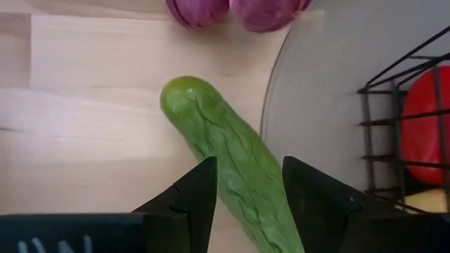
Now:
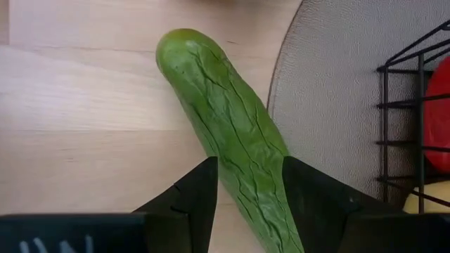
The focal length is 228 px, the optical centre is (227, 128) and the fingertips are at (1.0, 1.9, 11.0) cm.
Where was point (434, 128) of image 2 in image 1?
[412, 143]
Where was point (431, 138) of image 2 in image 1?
[409, 152]
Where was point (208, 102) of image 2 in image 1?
[208, 140]
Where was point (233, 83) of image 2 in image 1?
[229, 122]
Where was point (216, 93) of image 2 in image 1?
[214, 132]
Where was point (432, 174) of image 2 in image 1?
[414, 185]
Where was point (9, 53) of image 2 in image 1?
[29, 94]
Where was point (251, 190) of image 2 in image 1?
[253, 215]
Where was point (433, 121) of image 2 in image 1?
[411, 137]
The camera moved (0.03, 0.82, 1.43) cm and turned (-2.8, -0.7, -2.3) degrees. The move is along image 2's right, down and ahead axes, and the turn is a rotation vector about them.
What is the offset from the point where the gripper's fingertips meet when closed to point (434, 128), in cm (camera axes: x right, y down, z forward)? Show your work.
Same point in image 1: (412, 143)
Lens distortion: small
Without the rotation = (412, 143) rotated by (2.8, 0.7, 2.3) degrees = (416, 139)
Shift in x = 416 - 434 = -18 px
Pixels from centre = 416 - 227 = 189 px
Depth = (focal length * move right - pixels from centre * move ahead) / shift = (228 * 0.03 - 189 * 1.43) / (-18) = (6.84 - 270.27) / (-18) = -263.43 / (-18) = 14.6 cm
Right of the camera: about 13.5 cm
Down from the camera: about 0.0 cm
From the fingertips = (right, down, depth) - fingertips = (13.5, 0.0, 14.6) - (1.0, 1.9, 11.0) = (12.5, -1.9, 3.6) cm
Between the fingers? no
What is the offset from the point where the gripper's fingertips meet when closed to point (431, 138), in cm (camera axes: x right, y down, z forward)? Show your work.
Same point in image 1: (409, 152)
Lens distortion: small
Without the rotation = (409, 152) rotated by (2.8, 0.7, 2.3) degrees = (412, 148)
Shift in x = 412 - 431 = -19 px
Pixels from centre = 412 - 227 = 185 px
Depth = (focal length * move right - pixels from centre * move ahead) / shift = (228 * 0.03 - 185 * 1.43) / (-19) = (6.84 - 264.55) / (-19) = -257.71 / (-19) = 13.6 cm
Right of the camera: about 12.4 cm
Down from the camera: about 0.6 cm
From the fingertips = (right, down, depth) - fingertips = (12.4, 0.6, 13.6) - (1.0, 1.9, 11.0) = (11.4, -1.3, 2.6) cm
Between the fingers? no
